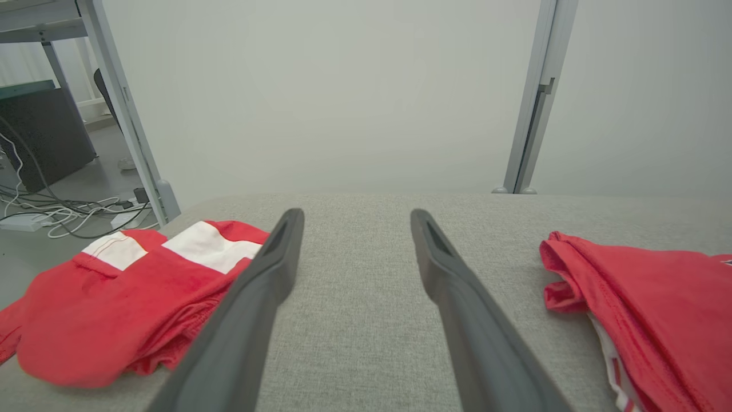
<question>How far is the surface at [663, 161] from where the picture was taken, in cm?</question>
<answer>Approximately 63.5cm.</answer>
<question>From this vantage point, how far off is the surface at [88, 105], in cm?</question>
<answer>The depth is 230.1cm.</answer>
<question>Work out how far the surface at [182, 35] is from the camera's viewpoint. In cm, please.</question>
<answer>Maybe 62.0cm.</answer>
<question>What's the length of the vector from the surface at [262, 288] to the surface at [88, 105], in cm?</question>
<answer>I get 337.6cm.</answer>
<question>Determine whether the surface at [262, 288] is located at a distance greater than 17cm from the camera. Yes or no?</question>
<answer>no</answer>
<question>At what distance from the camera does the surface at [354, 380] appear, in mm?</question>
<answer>That's 186mm.</answer>
